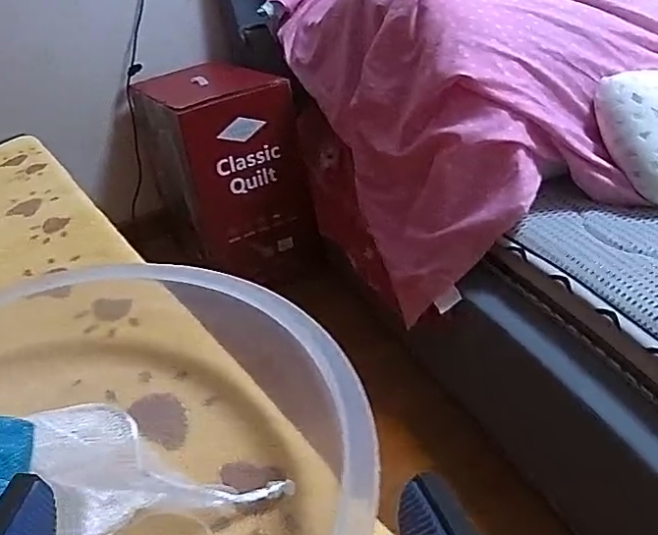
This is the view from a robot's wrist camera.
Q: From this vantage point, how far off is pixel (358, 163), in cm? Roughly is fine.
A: 114
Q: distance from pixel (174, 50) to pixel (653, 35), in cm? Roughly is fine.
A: 132
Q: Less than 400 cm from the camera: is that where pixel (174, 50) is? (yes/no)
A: Yes.
